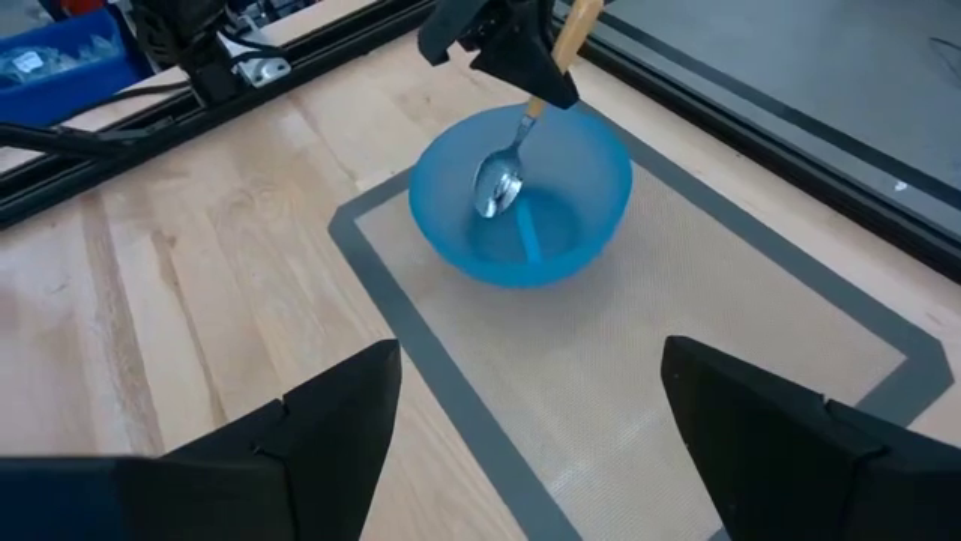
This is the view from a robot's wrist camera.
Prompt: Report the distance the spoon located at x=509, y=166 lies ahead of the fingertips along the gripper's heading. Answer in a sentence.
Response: Along the gripper's pointing direction, the spoon located at x=509, y=166 lies ahead of the fingertips by 34.5cm.

